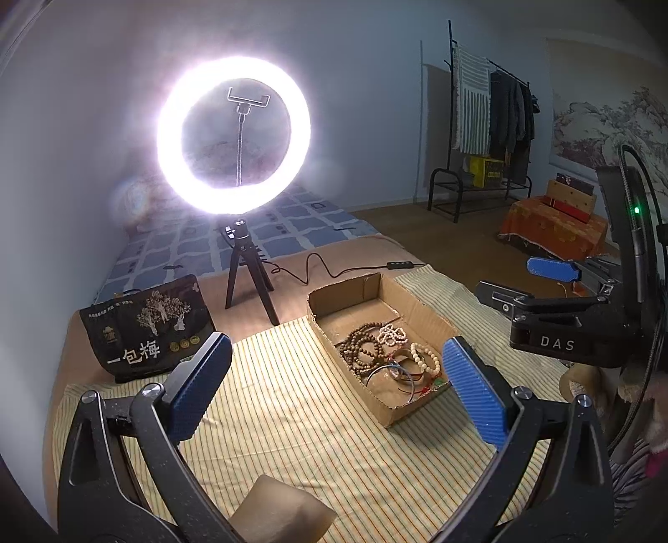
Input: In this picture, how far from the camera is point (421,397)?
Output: 26.4 centimetres
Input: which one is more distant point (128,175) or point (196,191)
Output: Point (128,175)
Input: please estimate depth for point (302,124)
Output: 39.5 centimetres
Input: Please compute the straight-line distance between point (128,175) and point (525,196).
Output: 376.1 centimetres
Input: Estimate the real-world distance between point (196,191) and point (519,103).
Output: 250.5 centimetres
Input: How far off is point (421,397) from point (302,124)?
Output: 45.0 centimetres
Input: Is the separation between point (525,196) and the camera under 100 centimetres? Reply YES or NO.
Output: NO
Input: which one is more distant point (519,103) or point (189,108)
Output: Point (519,103)
